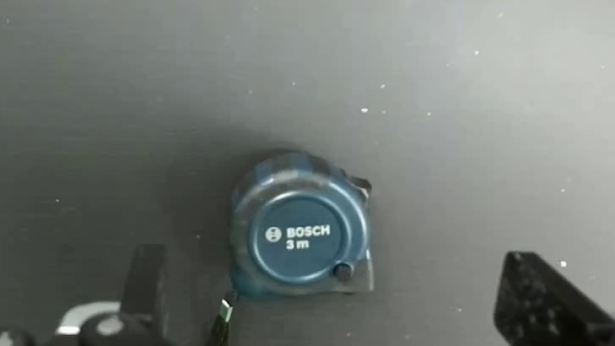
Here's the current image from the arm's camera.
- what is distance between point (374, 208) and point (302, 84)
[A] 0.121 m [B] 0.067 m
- B
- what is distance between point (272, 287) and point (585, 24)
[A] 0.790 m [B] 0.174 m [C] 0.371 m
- B
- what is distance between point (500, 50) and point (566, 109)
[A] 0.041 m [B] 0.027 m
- A
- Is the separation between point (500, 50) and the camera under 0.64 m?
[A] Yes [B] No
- A
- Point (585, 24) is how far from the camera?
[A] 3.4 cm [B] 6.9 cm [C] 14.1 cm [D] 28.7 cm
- D
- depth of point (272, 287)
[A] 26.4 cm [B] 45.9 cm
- A
